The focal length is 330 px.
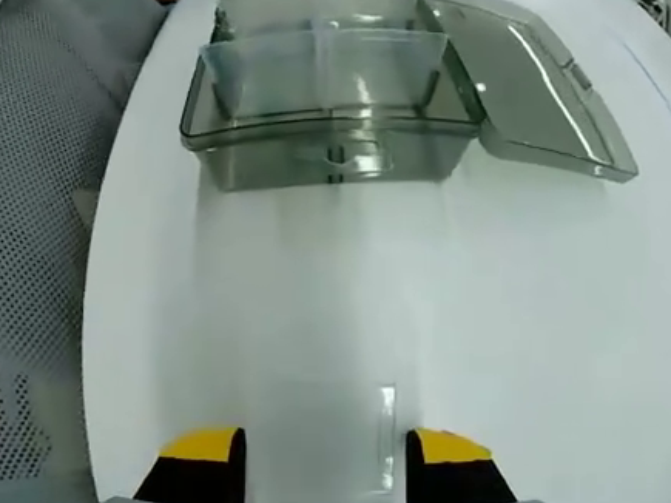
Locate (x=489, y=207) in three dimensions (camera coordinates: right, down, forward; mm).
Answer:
(76, -23, 147)

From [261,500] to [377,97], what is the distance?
0.661 feet

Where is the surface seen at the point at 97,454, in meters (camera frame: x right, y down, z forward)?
(-0.118, 0.096, 0.105)

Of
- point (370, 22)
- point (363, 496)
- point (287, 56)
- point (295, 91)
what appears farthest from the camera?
point (370, 22)

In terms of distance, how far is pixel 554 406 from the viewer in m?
0.12

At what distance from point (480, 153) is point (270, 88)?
0.373 feet

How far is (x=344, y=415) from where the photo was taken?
11.7 cm

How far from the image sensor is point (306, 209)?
0.15 metres

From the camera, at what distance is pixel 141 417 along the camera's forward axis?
0.11 meters

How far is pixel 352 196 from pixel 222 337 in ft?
0.28

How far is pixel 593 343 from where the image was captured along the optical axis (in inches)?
4.88

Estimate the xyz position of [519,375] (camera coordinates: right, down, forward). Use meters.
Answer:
(0.082, 0.053, 0.121)

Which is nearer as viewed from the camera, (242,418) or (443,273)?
(242,418)

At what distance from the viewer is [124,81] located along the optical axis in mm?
207

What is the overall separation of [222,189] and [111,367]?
0.334ft

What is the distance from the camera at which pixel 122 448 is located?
10.8 centimetres

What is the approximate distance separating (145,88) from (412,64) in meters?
0.18

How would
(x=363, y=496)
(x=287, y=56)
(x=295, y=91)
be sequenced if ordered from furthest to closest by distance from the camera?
(x=295, y=91) → (x=287, y=56) → (x=363, y=496)

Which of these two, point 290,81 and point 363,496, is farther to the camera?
point 290,81

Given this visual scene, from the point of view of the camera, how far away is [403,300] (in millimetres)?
132

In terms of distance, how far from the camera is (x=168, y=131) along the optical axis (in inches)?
6.50

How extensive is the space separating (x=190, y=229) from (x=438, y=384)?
0.13 meters

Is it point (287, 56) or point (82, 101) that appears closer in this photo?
point (287, 56)
